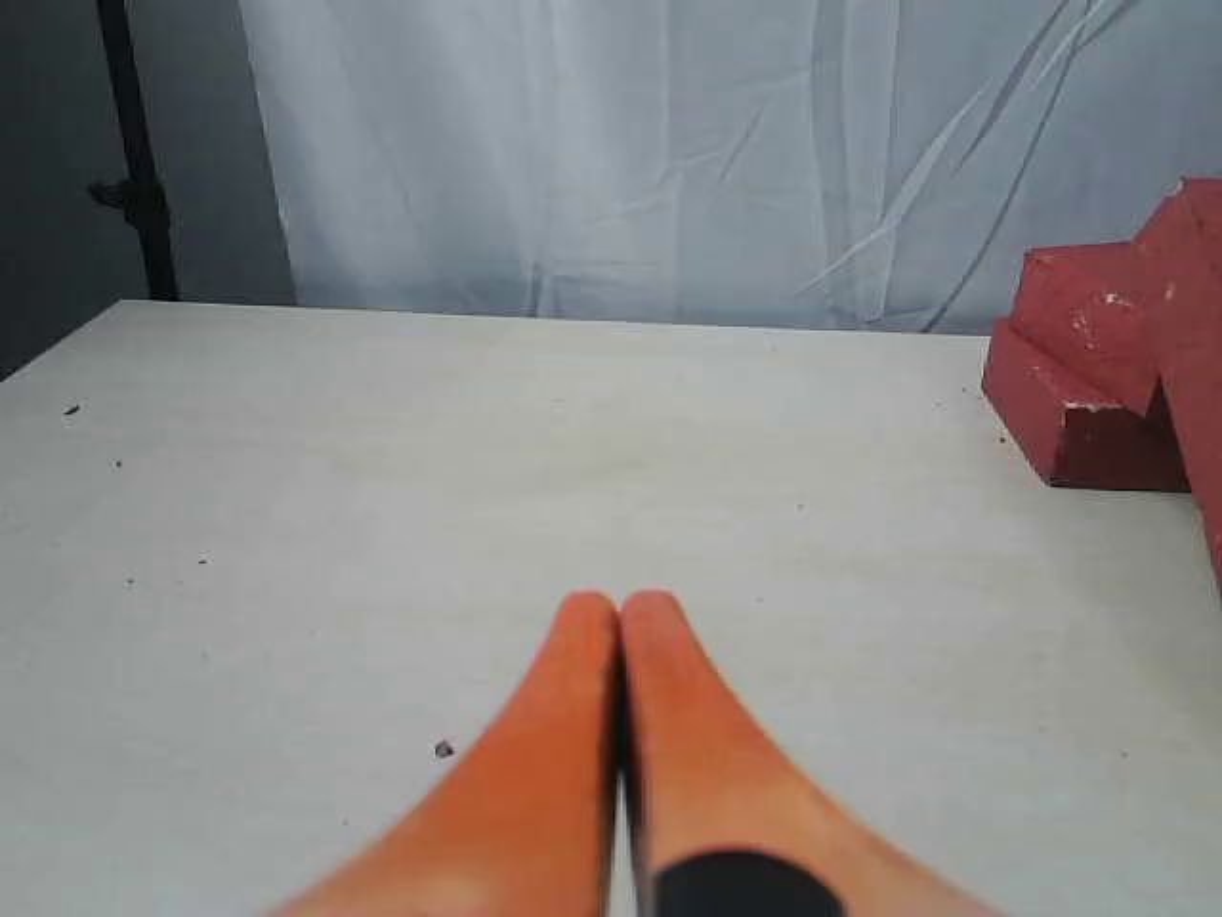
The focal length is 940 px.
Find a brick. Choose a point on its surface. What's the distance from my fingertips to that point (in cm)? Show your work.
Where the fingertips would meet: pixel (620, 666), depth ~ 12.0 cm
Brick: pixel (1079, 438), depth ~ 49.0 cm
Ahead = object depth - fingertip depth = 49.0 - 12.0 = 37.0 cm
Right of the fingertips ~ 24.2 cm
Down from the fingertips ~ -2.0 cm
Total distance = sqrt(ahead**2 + right**2 + down**2) = sqrt(37.0**2 + 24.2**2 + (-2.0)**2) = 44.3 cm
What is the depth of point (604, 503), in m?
0.483
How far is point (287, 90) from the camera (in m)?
0.700
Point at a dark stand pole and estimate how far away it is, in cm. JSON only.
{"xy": [138, 195], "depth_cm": 74.4}
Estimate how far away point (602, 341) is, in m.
0.662
